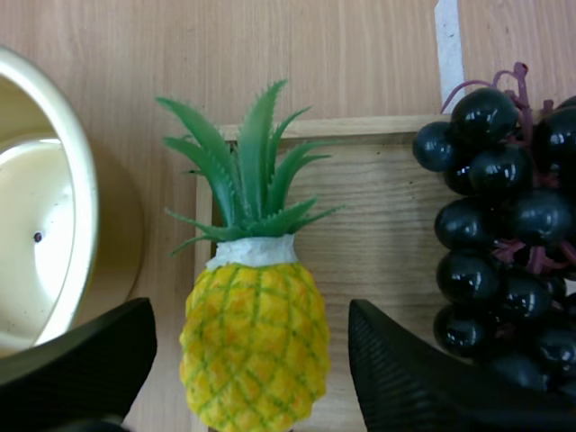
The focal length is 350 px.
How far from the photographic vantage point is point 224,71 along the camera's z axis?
201mm

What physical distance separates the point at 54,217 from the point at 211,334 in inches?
5.75

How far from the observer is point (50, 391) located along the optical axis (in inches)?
2.70

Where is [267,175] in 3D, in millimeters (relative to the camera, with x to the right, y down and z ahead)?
(-9, -17, 136)

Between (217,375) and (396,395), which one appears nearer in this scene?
(396,395)

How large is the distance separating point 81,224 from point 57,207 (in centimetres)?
10.3

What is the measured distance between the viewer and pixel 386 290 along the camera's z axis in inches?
6.57

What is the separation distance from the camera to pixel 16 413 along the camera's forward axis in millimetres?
62

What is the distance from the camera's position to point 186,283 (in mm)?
190

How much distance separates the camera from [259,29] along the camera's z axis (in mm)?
201

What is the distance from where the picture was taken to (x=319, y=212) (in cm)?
17.6

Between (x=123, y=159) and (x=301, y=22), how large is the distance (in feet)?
0.427

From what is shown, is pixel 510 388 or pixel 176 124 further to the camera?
pixel 176 124

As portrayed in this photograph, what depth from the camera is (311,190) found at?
17.7 cm

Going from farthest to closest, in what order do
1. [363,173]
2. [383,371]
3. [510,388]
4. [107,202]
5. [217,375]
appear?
[363,173] → [107,202] → [217,375] → [383,371] → [510,388]

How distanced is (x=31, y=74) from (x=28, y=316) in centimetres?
14.1

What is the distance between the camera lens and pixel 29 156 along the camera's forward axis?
0.683 ft

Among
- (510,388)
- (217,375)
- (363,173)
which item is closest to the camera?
(510,388)

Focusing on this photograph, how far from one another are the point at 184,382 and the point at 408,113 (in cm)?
16.4

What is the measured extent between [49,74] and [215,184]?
169 millimetres

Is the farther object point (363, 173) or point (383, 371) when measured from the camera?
point (363, 173)

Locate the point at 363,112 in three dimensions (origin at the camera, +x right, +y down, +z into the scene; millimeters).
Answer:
(38, -58, 187)

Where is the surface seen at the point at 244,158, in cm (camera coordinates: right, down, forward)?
(-1.8, -2.3, 13.5)
